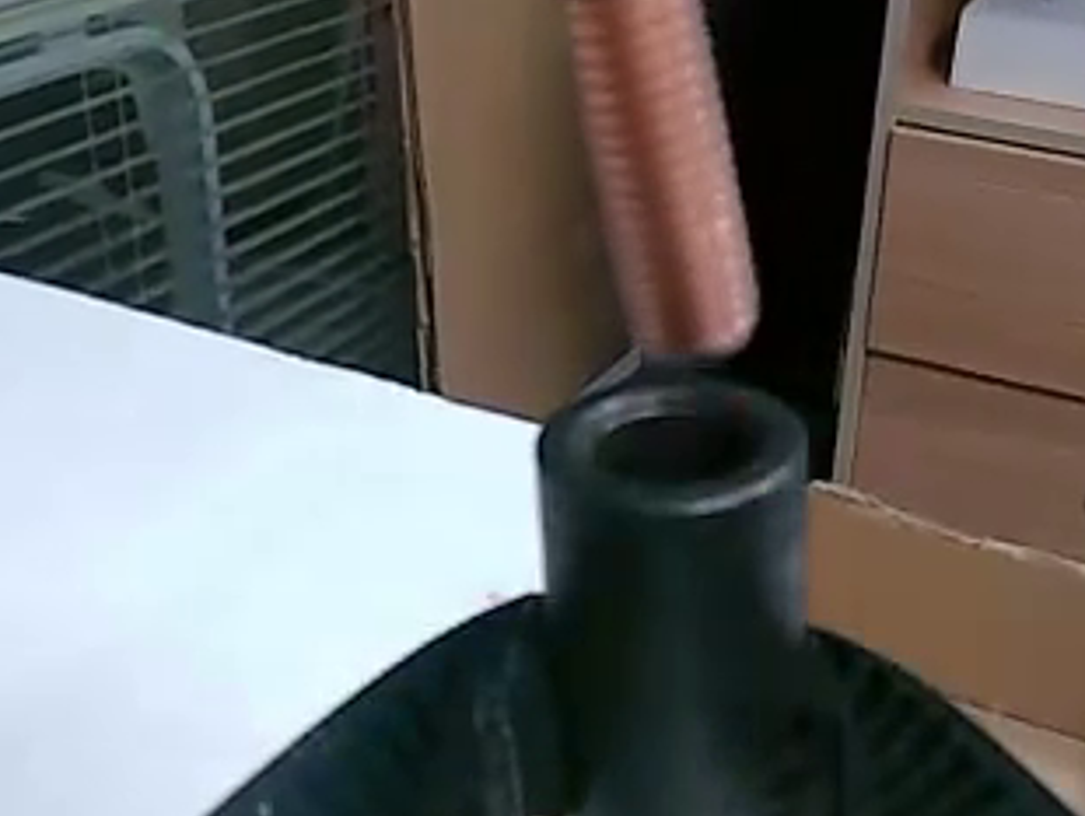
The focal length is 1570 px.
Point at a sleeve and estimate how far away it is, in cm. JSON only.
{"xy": [673, 516], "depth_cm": 11.5}
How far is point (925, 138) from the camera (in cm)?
117.7
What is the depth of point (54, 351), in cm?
55.8
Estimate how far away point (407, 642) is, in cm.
42.5
